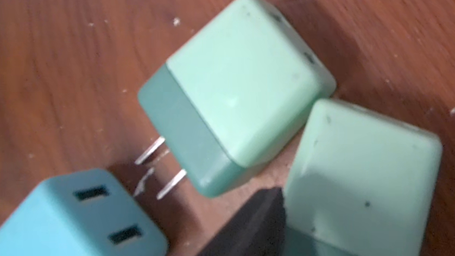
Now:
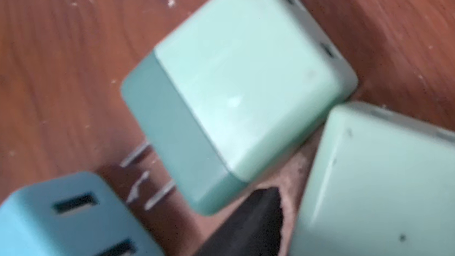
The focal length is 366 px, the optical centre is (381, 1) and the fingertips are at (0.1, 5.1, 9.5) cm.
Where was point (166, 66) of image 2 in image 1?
[176, 75]
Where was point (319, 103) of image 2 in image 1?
[304, 99]
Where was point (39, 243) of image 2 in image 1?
[65, 223]
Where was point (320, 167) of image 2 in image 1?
[303, 148]
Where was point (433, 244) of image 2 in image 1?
[391, 210]
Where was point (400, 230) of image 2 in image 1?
[365, 198]
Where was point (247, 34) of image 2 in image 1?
[244, 46]
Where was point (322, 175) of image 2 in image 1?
[305, 154]
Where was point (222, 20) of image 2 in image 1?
[223, 35]
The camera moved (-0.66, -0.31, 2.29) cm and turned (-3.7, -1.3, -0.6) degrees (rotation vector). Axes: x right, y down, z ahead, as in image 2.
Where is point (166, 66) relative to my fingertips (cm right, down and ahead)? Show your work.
In image 1: (176, 75)
Lens distortion: small
With the camera's turn undone = (176, 75) rotated by (3.7, 1.3, 0.6) degrees = (188, 48)
Shift in x = 188 - 166 = 22 px
Pixels from centre = 188 - 381 = -193 px
Depth = (focal length * move right - pixels from centre * move ahead) / shift = (366 * (-0.66) - (-193) * 2.29) / 22 = (-241.56 - (-441.97)) / 22 = 200.41 / 22 = 9.1 cm
Right of the camera = (x - centre x) * depth / focal length = (166 - 381) * 9.1 / 366 = -5.3 cm
Down from the camera = (y - centre y) * depth / focal length = (66 - 1) * 9.1 / 366 = 1.6 cm
Offset = (right, down, depth) - fingertips = (-5.3, 1.6, 9.1) - (0.1, 5.1, 9.5) = (-5.4, -3.5, -0.4) cm
Is that point where the fingertips would close? no
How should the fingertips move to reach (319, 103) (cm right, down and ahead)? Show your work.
In image 1: (304, 99)
Lens distortion: small
With the camera's turn undone = (304, 99) rotated by (3.7, 1.3, 0.6) degrees = (313, 73)
Shift in y = 73 - 103 = -30 px
Pixels from centre = 73 - 1 = 72 px
Depth = (focal length * move down - pixels from centre * move ahead) / shift = (366 * (-0.31) - 72 * 2.29) / (-30) = (-113.46 - 164.88) / (-30) = -278.34 / (-30) = 9.3 cm
Right of the camera ≈ -1.6 cm
Down from the camera ≈ 2.4 cm
Offset = (right, down, depth) - fingertips = (-1.6, 2.4, 9.3) - (0.1, 5.1, 9.5) = (-1.7, -2.7, -0.2) cm
Is that point where the fingertips would close? no
